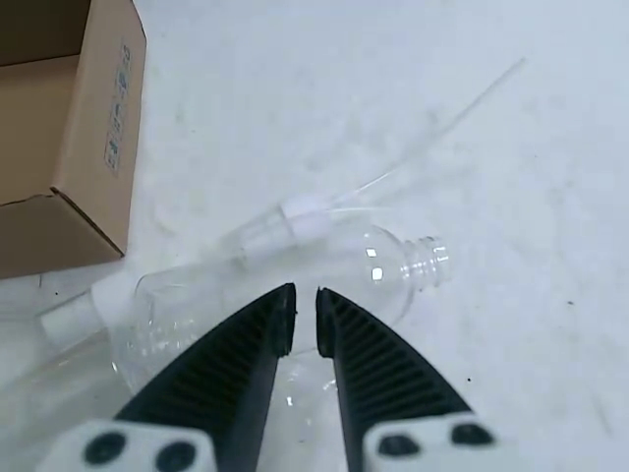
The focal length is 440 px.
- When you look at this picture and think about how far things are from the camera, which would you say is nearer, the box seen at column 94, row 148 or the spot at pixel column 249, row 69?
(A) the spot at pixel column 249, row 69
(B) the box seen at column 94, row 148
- B
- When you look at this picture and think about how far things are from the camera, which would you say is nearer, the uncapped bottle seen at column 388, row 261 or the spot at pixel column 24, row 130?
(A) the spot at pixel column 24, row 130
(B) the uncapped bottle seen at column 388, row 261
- B
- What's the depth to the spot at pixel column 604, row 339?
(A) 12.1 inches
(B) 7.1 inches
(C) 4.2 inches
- B
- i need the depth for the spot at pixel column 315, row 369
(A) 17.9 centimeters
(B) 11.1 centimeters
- A
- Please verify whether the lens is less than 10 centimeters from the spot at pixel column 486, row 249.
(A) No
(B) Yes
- A
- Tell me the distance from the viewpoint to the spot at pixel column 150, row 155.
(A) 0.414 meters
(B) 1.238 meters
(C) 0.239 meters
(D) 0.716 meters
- C
